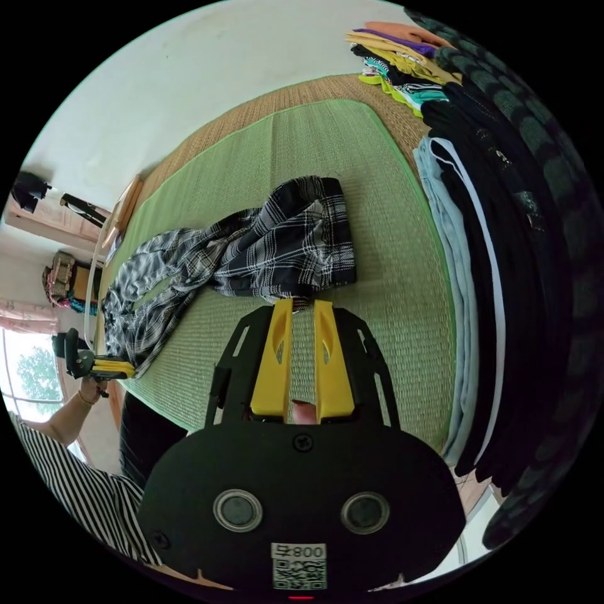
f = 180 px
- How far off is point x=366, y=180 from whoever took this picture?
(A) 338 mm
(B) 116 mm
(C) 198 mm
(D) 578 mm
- (C) 198 mm
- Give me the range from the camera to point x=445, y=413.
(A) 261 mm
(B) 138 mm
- (B) 138 mm
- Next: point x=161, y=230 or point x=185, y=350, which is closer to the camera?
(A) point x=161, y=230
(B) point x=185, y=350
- (B) point x=185, y=350
